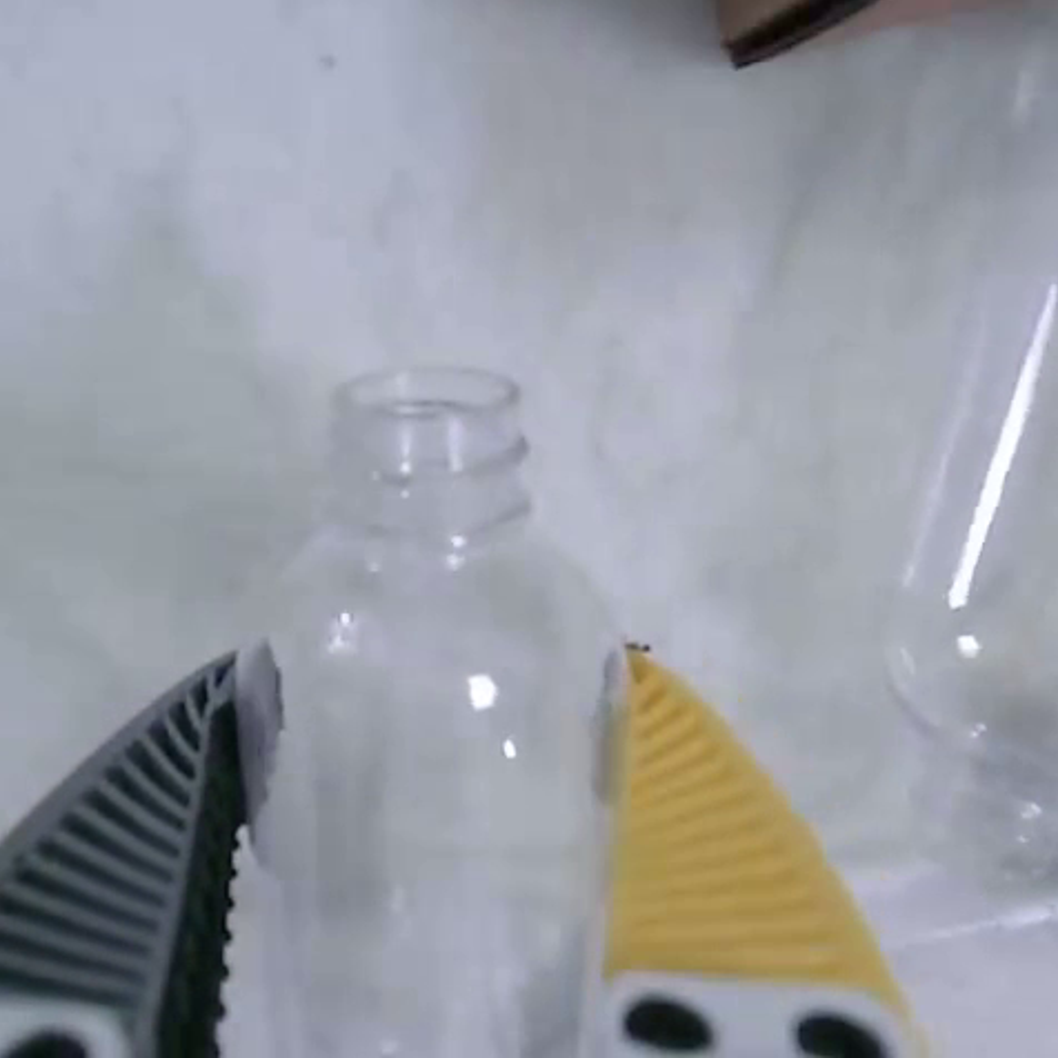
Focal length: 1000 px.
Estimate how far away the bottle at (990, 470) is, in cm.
15.6
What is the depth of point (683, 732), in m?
0.121
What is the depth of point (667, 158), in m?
0.144
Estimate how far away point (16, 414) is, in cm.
16.0
